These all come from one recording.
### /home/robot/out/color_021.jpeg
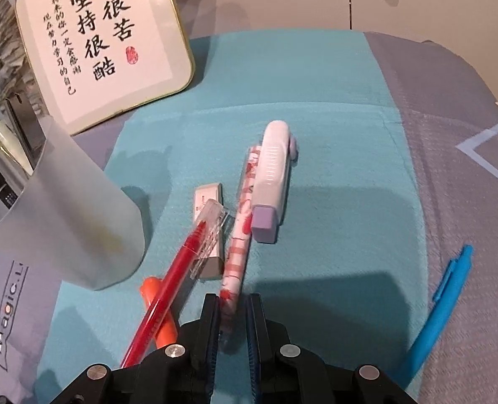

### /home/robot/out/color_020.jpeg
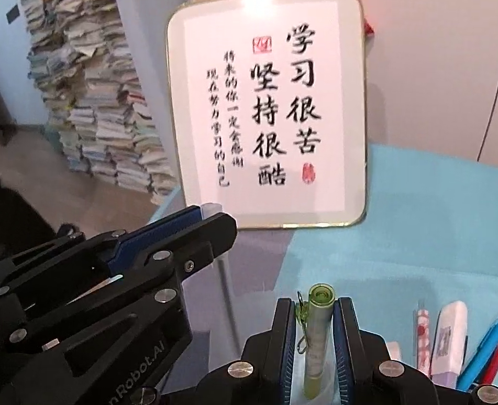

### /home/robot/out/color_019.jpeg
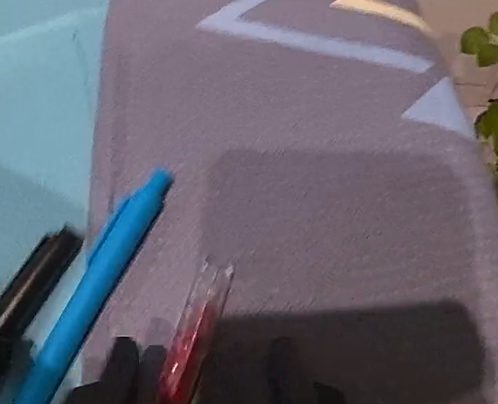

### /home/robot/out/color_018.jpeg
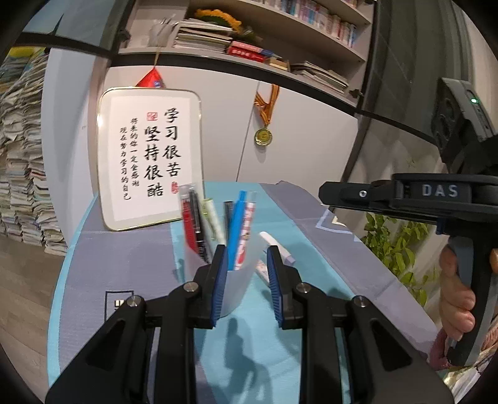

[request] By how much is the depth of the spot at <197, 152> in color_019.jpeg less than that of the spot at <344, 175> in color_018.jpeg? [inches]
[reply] 29
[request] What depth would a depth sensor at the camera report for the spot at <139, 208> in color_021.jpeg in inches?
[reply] 7
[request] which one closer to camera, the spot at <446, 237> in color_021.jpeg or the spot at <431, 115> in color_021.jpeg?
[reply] spot at <446, 237> in color_021.jpeg
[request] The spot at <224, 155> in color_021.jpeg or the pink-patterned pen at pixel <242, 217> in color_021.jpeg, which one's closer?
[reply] pink-patterned pen at pixel <242, 217> in color_021.jpeg
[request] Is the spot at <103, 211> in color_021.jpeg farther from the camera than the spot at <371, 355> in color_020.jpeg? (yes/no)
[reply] yes
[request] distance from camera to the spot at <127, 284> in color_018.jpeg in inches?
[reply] 7
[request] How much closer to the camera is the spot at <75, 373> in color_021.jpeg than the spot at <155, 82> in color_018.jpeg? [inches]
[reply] 11
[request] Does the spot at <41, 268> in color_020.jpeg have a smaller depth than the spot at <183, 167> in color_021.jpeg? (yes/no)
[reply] yes
